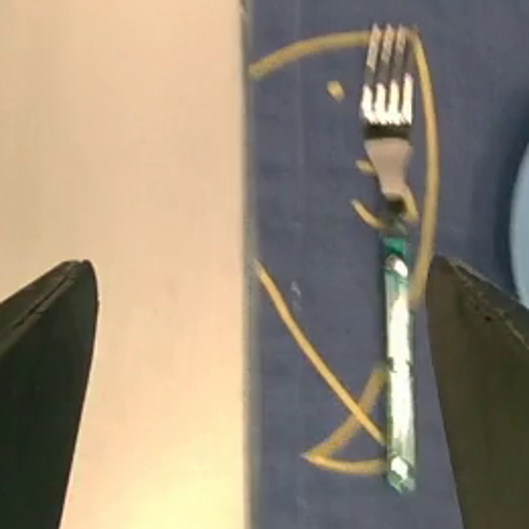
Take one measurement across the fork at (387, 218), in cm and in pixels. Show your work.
True span ~ 21.5 cm
Endpoints: (386, 27), (389, 485)
Apparent span = sqrt((389 - 386)**2 + (485 - 27)**2) = 458 px
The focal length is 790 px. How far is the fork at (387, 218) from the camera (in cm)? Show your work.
Depth = focal length * true span / apparent span = 790 * 21.5 / 458 = 37.1 cm
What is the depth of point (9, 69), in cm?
36.3
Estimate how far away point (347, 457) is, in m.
0.36
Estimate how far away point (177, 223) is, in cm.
36.6
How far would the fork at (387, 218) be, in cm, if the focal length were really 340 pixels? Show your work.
Depth = focal length * true span / apparent span = 340 * 21.5 / 458 = 16.0 cm
